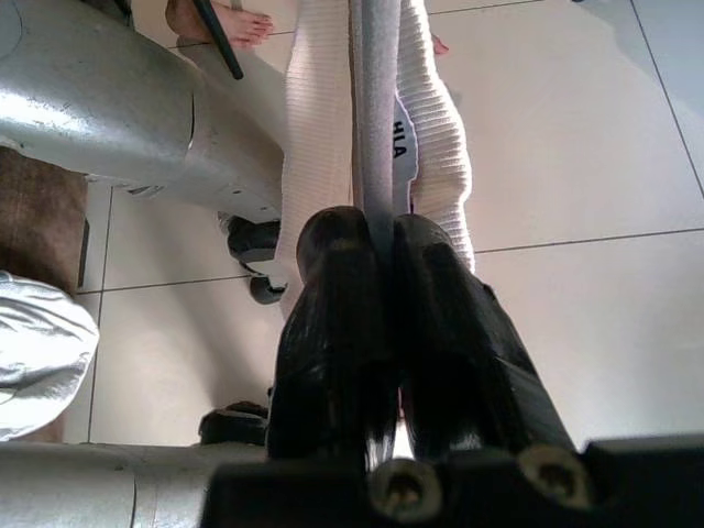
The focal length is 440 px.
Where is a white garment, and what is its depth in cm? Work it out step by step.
Position in the image: (47, 332)
Opposite edges: (49, 286), (49, 422)
Span in pixels = 422 − 286 = 136 px
Physical span ≈ 19.8 cm
Depth = focal length × physical span / span in pixels = 440 × 19.8 / 136 = 64.1 cm
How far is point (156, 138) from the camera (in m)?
0.270
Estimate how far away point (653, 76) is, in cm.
90.1
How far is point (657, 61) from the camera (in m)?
0.910
